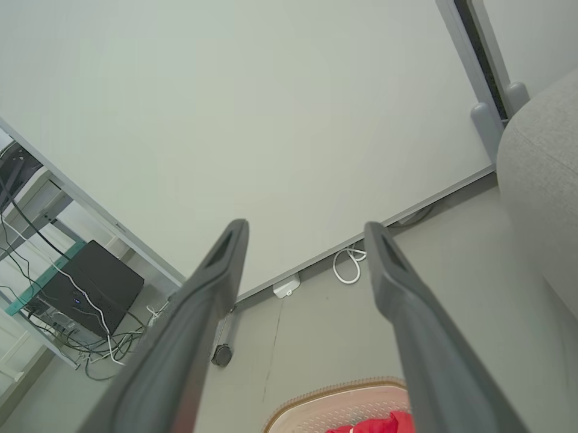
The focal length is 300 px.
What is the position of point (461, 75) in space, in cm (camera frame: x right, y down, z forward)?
(36.8, -30.3, 59.8)

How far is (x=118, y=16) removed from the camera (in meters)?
0.605

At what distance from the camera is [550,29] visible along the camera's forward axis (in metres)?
0.530

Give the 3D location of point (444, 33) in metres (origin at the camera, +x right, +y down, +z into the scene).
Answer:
(0.311, -0.369, 0.560)

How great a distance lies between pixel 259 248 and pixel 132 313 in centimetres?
145.9

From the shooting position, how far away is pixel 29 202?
1120 millimetres

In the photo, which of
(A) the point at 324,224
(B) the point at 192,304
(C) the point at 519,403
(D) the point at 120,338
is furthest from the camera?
(D) the point at 120,338

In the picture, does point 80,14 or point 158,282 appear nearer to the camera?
point 80,14

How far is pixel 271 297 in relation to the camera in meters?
1.048

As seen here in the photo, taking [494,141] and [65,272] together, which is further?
[65,272]

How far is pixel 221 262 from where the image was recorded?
87 mm

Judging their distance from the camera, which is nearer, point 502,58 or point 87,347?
point 502,58

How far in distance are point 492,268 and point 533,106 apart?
0.376 m

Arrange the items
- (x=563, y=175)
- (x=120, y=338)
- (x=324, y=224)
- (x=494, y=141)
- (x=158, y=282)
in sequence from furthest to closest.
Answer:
(x=158, y=282) > (x=120, y=338) > (x=324, y=224) > (x=494, y=141) > (x=563, y=175)

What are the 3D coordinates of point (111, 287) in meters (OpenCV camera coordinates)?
(-1.199, 0.478, 2.035)

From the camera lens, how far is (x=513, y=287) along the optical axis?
1.768 ft

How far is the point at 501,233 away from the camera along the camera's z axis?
2.097 feet

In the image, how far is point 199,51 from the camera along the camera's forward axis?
2.057ft

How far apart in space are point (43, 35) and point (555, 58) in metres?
1.099

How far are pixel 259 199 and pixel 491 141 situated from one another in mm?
598

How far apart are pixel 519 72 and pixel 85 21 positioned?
0.925 meters

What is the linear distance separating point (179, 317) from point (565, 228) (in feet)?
1.161

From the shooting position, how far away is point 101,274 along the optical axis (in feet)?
6.656
